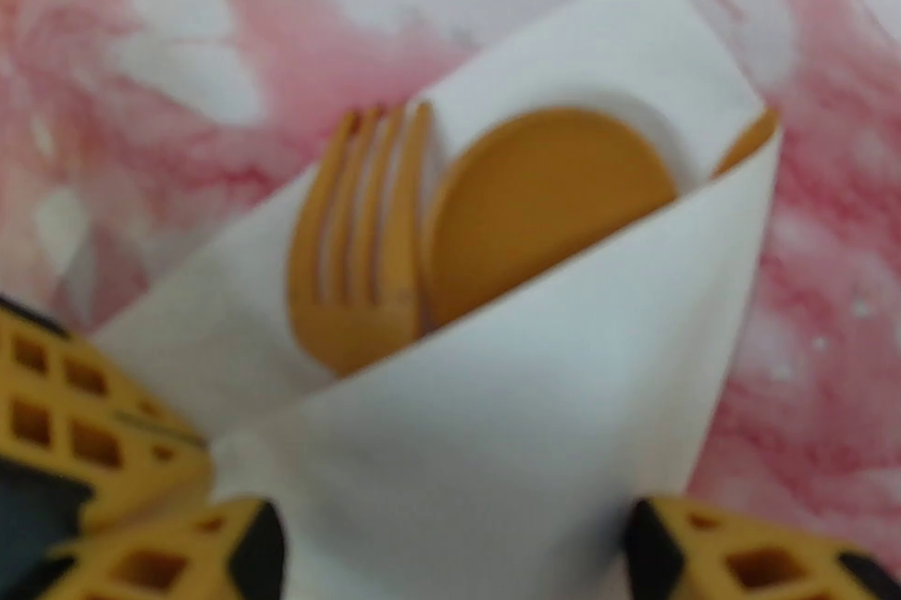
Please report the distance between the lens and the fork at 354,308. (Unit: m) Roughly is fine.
about 0.10 meters
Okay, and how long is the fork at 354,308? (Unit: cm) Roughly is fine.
about 5 centimeters
